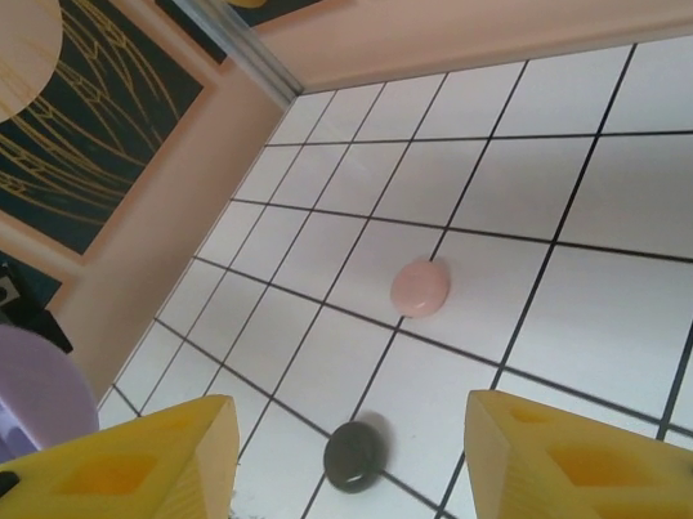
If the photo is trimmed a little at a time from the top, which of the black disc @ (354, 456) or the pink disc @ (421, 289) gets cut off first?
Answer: the pink disc
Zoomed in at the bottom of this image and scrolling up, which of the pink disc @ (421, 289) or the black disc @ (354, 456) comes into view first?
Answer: the black disc
